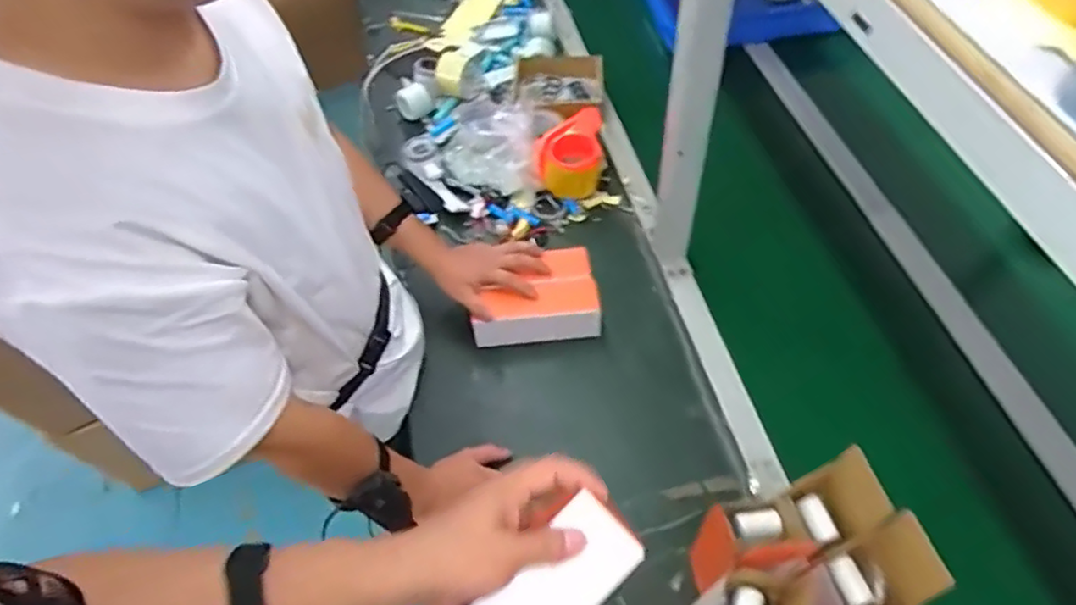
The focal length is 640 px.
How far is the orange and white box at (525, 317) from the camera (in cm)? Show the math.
Edges: (470, 320), (601, 320)
Physical size: about 18.8 cm
Size in the image = 601 - 470 = 131 px
Distance from the camera = focal length * physical size / size in the image = 640 * 18.8 / 131 = 91.8 cm
